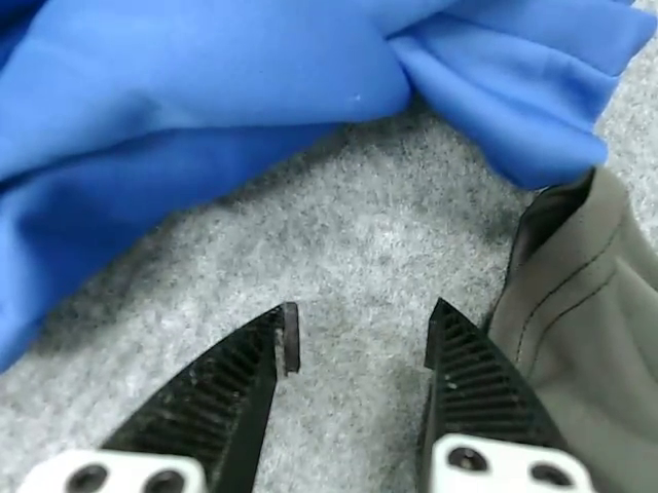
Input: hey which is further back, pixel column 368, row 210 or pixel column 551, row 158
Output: Pixel column 368, row 210.
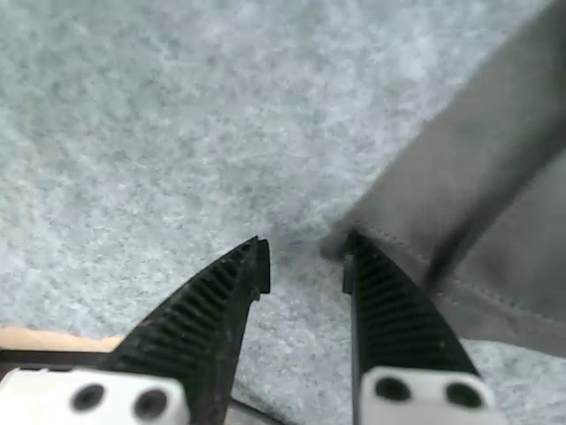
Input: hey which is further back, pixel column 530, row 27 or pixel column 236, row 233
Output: Pixel column 236, row 233.
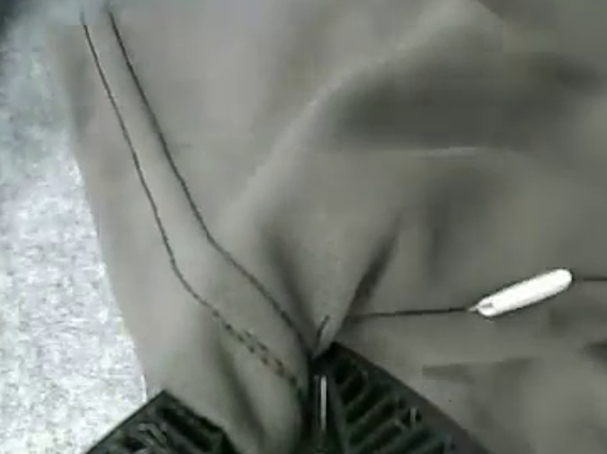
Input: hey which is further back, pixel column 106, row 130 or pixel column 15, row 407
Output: Pixel column 15, row 407.
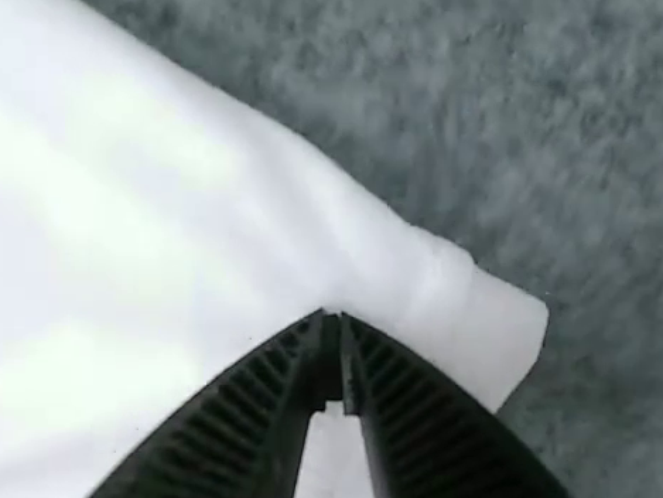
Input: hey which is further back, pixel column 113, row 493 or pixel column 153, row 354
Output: Pixel column 153, row 354.
